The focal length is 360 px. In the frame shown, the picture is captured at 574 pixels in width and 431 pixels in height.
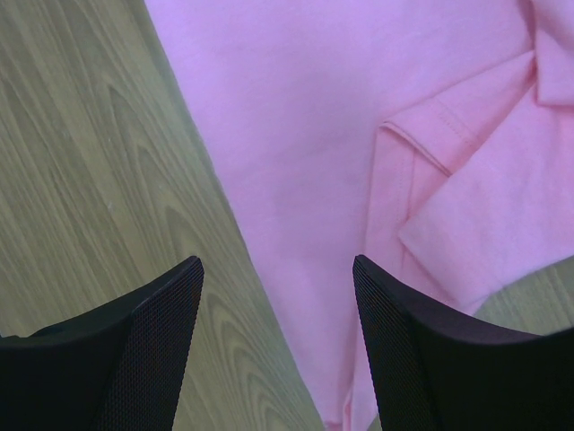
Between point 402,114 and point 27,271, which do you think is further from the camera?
point 27,271

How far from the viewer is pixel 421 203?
0.202 m

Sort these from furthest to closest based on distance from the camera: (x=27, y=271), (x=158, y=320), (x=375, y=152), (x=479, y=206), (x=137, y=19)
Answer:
(x=27, y=271) → (x=137, y=19) → (x=375, y=152) → (x=479, y=206) → (x=158, y=320)

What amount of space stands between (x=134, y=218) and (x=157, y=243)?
2.4cm

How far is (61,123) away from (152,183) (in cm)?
8.2

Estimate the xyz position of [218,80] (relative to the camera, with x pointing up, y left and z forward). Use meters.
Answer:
(0.086, 0.044, 0.220)

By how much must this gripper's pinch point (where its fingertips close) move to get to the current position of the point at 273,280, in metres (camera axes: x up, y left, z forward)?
(-0.021, 0.005, 0.081)

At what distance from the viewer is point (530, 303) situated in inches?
7.91

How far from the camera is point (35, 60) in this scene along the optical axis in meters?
0.246

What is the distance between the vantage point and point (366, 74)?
202mm

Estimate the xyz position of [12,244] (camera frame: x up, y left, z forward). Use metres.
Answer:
(-0.020, 0.214, 0.271)

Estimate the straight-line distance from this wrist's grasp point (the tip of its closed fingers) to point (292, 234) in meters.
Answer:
0.075

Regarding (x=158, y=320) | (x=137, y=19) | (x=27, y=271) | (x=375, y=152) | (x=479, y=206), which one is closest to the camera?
(x=158, y=320)

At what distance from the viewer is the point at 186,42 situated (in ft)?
0.727

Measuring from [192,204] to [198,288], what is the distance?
103 mm

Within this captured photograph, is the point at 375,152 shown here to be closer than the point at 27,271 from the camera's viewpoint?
Yes

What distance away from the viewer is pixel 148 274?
250 mm

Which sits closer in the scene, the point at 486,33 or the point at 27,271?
the point at 486,33

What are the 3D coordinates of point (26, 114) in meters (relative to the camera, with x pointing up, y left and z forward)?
(0.075, 0.190, 0.253)

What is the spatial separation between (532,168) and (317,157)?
112mm

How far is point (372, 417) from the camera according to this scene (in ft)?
0.728

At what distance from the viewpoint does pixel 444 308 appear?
8.9cm

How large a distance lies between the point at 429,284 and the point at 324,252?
0.211 feet

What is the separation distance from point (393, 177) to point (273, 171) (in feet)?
0.235

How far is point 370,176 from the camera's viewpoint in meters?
0.209

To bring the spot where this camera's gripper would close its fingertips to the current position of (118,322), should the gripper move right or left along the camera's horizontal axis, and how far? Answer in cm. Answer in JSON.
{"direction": "left", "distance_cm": 3.4}

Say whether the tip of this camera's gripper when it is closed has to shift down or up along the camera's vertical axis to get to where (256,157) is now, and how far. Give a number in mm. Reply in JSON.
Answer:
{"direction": "up", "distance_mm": 57}
